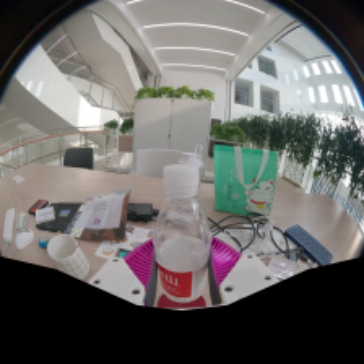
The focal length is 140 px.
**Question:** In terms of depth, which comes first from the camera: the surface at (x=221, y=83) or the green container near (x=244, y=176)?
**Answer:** green container near (x=244, y=176)

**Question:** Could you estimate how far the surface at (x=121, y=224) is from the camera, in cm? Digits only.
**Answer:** 36.0

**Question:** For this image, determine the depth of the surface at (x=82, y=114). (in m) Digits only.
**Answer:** 3.114

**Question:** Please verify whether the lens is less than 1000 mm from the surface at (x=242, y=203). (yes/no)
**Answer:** yes

